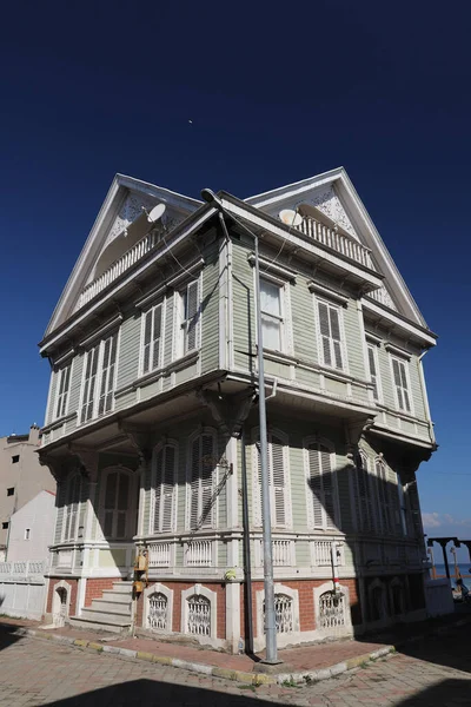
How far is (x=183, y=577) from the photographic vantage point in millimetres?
12609

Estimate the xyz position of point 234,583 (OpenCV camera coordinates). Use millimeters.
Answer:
(-13, 5030, 11336)

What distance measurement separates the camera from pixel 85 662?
36.1ft

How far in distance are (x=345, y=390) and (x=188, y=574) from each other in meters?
6.70

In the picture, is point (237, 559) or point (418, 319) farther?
point (418, 319)

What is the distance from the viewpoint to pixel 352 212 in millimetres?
19234

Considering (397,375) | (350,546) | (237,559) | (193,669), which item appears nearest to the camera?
(193,669)

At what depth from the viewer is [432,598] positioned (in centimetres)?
1870

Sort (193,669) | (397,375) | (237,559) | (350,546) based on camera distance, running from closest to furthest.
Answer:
(193,669), (237,559), (350,546), (397,375)

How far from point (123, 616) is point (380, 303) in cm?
1363

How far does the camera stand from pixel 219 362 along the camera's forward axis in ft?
40.8

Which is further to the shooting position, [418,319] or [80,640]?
[418,319]

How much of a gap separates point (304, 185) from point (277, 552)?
1120 cm

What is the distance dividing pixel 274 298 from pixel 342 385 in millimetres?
3254

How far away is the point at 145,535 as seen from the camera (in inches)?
566

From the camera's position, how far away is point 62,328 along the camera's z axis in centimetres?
2048

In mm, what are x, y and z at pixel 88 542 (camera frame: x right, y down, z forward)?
(-4809, 6199, 17016)

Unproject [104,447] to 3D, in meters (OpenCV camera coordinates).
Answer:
(-4.51, 3.22, 17.83)

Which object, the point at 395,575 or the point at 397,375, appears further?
the point at 397,375

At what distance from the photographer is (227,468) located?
12.3 m

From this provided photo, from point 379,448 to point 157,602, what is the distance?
907 cm

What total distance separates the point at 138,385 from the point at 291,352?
4.66 metres

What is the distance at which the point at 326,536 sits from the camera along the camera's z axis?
1368cm
